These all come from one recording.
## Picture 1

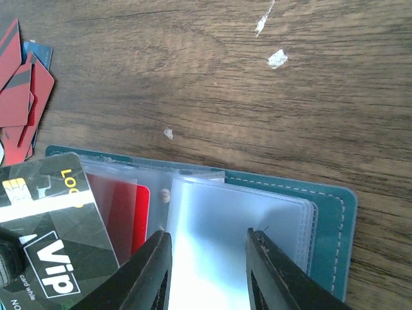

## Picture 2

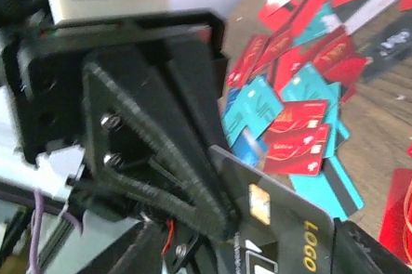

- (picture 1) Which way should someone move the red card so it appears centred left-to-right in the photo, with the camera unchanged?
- Right.
